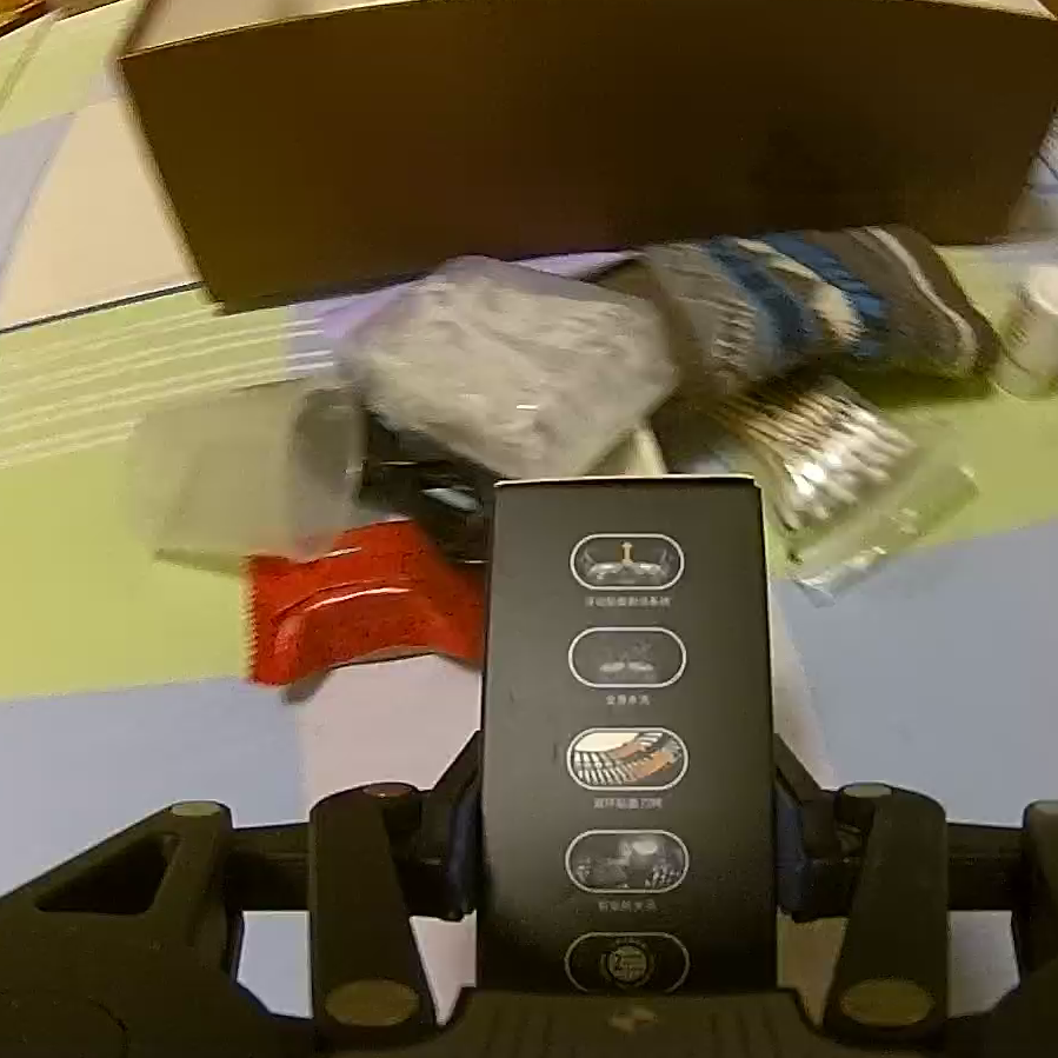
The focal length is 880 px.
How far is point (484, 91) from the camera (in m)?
0.253
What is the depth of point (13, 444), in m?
0.278
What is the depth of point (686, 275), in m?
0.286
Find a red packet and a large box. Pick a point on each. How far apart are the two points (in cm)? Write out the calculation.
Red packet: pixel (381, 596), depth ≈ 23.1 cm
Large box: pixel (420, 44), depth ≈ 23.2 cm
Gap in the image plane ≈ 16.6 cm
Depth gap = 23.2 - 23.1 = 0.1 cm
Total distance = √(gap in the image plane² + depth gap²) = √(16.6² + 0.1²) = 16.6 cm
